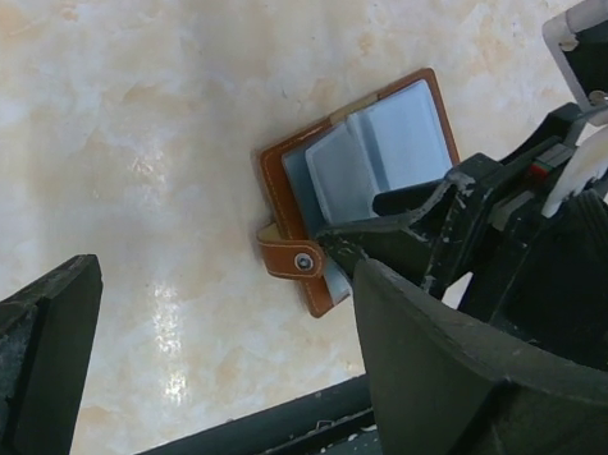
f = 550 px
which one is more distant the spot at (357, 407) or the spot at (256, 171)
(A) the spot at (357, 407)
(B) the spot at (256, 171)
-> A
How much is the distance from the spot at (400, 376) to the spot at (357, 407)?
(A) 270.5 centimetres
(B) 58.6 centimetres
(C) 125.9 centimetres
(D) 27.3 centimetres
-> D
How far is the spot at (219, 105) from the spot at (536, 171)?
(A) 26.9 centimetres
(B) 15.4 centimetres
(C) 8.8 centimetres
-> B
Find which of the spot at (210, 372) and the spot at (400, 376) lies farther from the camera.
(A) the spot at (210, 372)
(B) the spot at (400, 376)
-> A
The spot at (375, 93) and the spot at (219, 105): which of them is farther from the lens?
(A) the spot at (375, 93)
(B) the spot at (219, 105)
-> A
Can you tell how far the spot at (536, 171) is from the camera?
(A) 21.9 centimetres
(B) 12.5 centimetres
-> A
